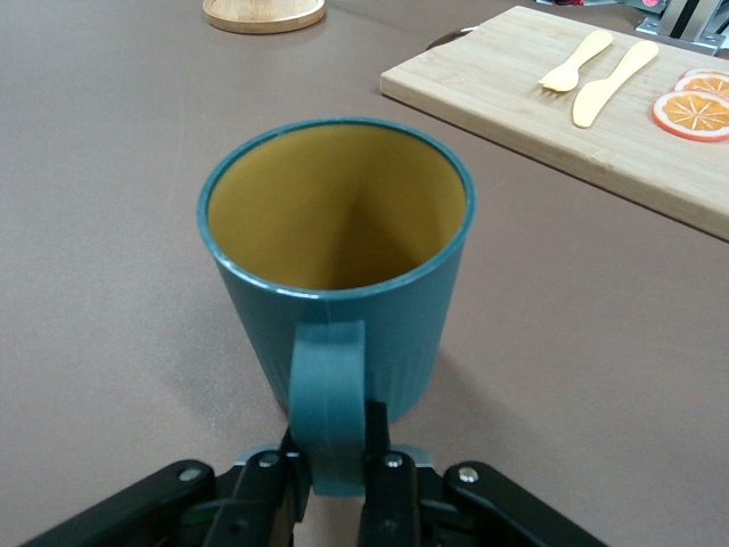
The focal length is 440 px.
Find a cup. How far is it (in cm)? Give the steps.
Pixel: (335, 221)
Edges: (298, 122), (420, 397)
Size in the image = sqrt((420 - 298)^2 + (397 - 122)^2) = 301 px
Physical size: about 11.3 cm
Distance from the camera = focal length * physical size / size in the image = 440 * 11.3 / 301 = 16.5 cm
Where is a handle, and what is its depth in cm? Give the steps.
Pixel: (327, 361)
Edges: (289, 408), (363, 408)
Size in the image = 363 - 289 = 74 px
Physical size: about 1.8 cm
Distance from the camera = focal length * physical size / size in the image = 440 * 1.8 / 74 = 10.7 cm
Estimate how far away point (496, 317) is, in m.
0.22
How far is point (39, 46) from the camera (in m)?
0.44
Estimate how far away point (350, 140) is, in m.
0.16
